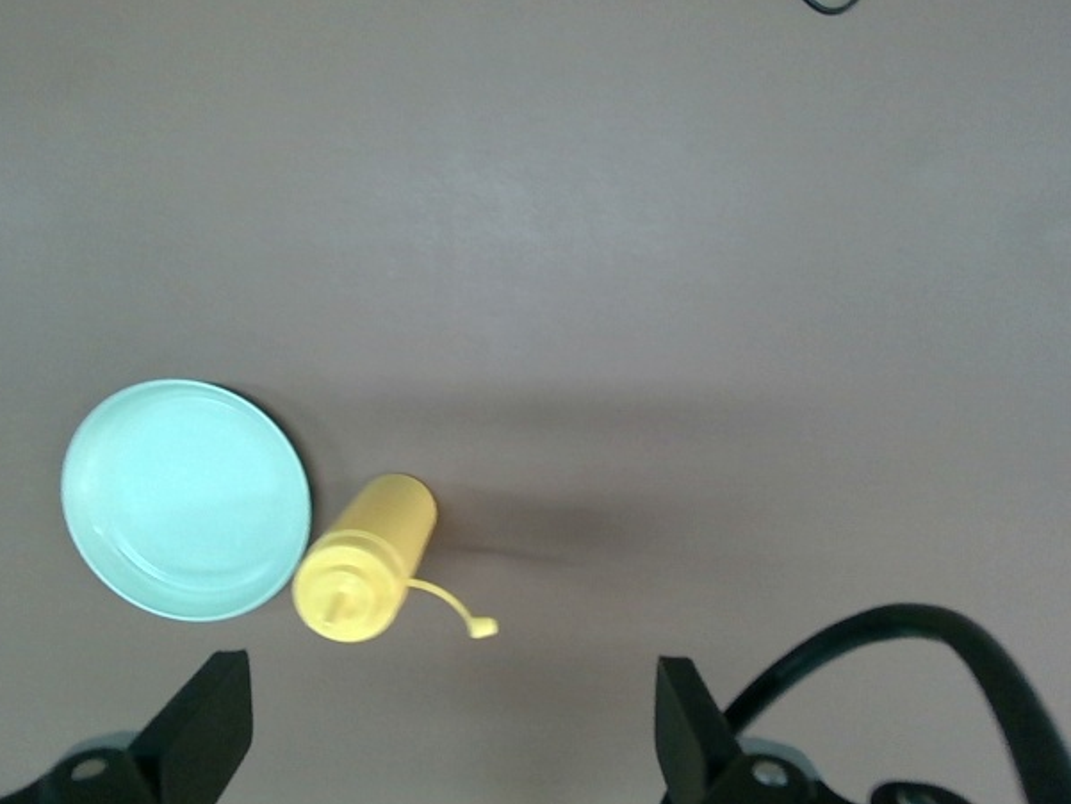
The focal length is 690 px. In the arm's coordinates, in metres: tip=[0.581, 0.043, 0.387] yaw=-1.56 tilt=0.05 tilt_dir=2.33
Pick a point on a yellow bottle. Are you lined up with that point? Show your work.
Yellow bottle: at (355, 573)
Spot straight below the gripper: (504, 422)
Offset right in the image ≈ -0.081 m
Offset up in the image ≈ -0.061 m
Image right, in the arm's axes = (cos(yaw), sin(yaw)) = (cos(-1.56), sin(-1.56)) = (0.011, -1.000)
Image up, in the arm's axes = (-sin(yaw), cos(yaw)) = (1.000, 0.011)
Move = offset right · image right + offset up · image up = -0.081 · (0.011, -1.000) + (-0.061) · (1.000, 0.011) = (-0.062, 0.080) m
New position = tip + move = (0.581, 0.043) + (-0.062, 0.080) = (0.519, 0.123) m
Distance to move = √((-0.062)² + 0.080²) = 0.101 m
Lined up (within 0.02 m)? 0.101 ≥ 0.02, so no
